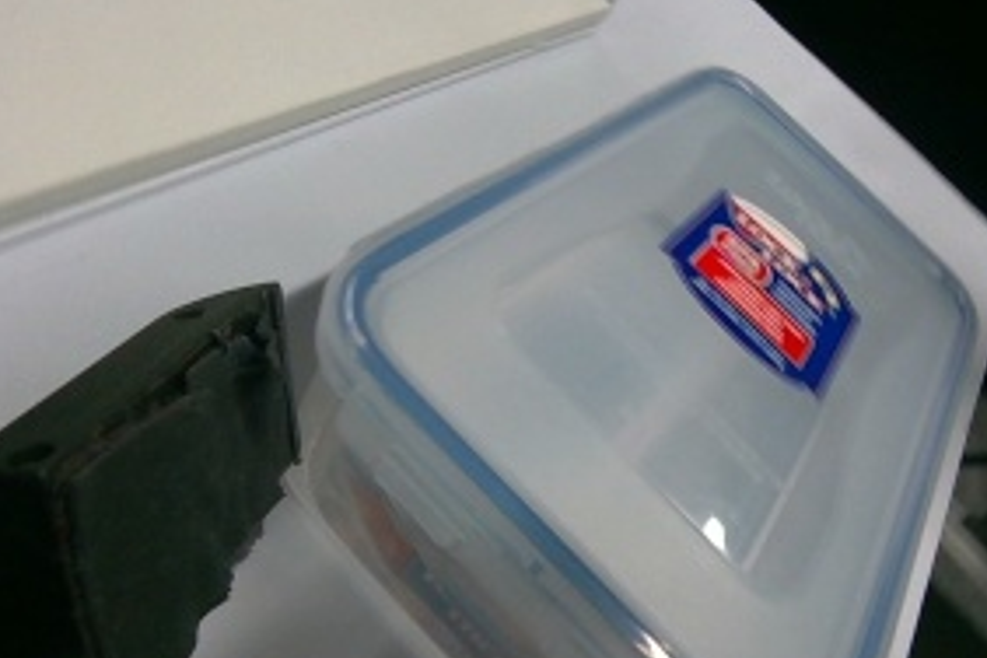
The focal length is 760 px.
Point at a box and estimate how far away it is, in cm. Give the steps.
Pixel: (642, 344)
Edges: (440, 204), (886, 649)
Apparent span = √((886 - 440)² + (649 - 204)²) = 630 px
True span ≈ 12.4 cm
Depth = focal length × true span / apparent span = 760 × 12.4 / 630 = 15.0 cm
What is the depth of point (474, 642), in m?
0.15
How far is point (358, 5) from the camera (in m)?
0.27
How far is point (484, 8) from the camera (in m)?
0.31
